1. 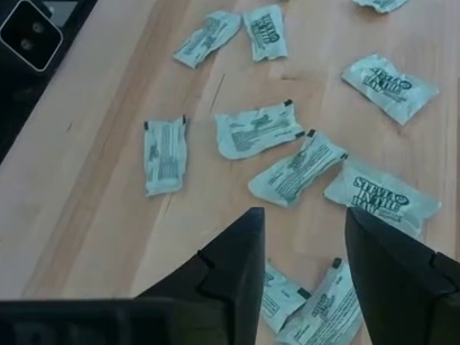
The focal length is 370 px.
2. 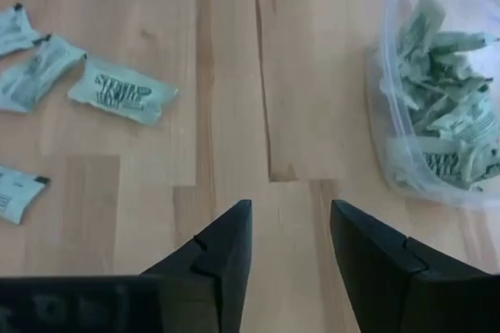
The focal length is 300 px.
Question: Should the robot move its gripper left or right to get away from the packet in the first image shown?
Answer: left

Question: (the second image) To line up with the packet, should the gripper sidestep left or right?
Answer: left

